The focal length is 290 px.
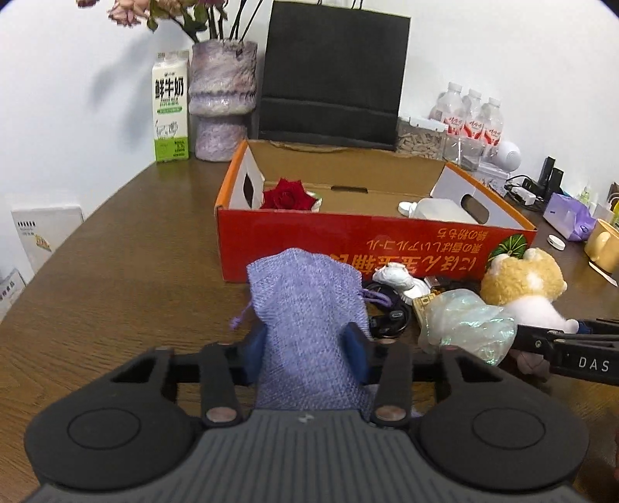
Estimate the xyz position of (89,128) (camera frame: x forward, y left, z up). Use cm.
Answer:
(54.8, 58.1, 34.9)

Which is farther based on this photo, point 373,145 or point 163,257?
point 373,145

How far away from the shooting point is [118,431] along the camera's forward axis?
4.4cm

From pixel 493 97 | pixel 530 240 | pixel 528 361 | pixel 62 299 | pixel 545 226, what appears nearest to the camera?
pixel 528 361

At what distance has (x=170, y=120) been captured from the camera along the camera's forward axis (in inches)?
19.03

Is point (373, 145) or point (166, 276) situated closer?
point (166, 276)

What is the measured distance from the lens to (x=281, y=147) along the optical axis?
397 mm

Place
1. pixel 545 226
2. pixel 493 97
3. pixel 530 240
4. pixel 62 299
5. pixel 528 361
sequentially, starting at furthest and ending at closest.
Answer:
pixel 493 97 > pixel 545 226 > pixel 530 240 > pixel 62 299 > pixel 528 361

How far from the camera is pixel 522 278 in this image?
0.199 meters

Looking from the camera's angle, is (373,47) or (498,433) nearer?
(498,433)

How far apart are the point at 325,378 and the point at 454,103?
0.657 m

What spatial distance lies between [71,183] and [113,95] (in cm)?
31.4

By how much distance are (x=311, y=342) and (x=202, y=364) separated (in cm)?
6.3

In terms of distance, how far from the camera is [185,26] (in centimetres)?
35.3

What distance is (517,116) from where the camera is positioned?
0.555 meters

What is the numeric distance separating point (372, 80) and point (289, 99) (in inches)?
6.16

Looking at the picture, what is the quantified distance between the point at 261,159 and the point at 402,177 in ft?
0.735

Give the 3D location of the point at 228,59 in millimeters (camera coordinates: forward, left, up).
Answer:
(405, 137, 351)

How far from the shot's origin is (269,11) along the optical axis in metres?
0.437

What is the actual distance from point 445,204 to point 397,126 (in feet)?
0.862

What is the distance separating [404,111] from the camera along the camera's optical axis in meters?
0.579

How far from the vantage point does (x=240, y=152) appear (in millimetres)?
329

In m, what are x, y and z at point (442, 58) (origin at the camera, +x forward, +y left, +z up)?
(0.493, -0.314, 0.464)
